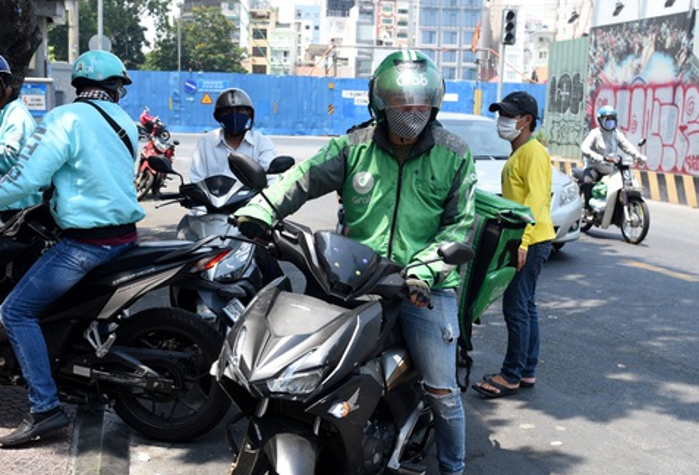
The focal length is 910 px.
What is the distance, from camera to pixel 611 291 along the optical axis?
9.09 meters

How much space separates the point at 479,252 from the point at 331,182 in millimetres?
1063

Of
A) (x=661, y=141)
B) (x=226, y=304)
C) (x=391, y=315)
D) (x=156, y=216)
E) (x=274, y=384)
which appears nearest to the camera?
(x=274, y=384)

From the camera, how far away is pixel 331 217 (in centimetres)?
1448

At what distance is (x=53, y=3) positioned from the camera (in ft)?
50.0

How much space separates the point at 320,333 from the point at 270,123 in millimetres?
41653

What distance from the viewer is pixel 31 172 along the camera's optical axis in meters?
4.29

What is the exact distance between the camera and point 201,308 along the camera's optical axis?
5.30 meters

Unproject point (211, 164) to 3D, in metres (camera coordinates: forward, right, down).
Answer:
(6.76, -1.02, -0.54)

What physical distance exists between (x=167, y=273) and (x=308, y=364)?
1643mm

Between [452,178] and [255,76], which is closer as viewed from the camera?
[452,178]

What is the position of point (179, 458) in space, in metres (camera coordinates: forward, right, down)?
(4.71, -0.89, 1.15)

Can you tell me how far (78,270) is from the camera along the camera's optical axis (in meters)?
4.48

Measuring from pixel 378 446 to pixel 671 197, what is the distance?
16786 mm

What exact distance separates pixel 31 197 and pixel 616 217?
9440mm

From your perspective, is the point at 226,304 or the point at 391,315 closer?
the point at 391,315

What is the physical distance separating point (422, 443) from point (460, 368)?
3.74 ft

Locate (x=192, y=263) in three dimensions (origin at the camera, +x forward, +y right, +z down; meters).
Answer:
(4.66, -0.81, 0.13)

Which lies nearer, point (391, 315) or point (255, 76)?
point (391, 315)

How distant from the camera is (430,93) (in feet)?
12.5

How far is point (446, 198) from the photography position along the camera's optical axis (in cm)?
400

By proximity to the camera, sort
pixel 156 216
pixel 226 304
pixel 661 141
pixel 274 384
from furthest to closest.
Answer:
pixel 661 141, pixel 156 216, pixel 226 304, pixel 274 384

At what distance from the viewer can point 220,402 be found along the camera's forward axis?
472 centimetres
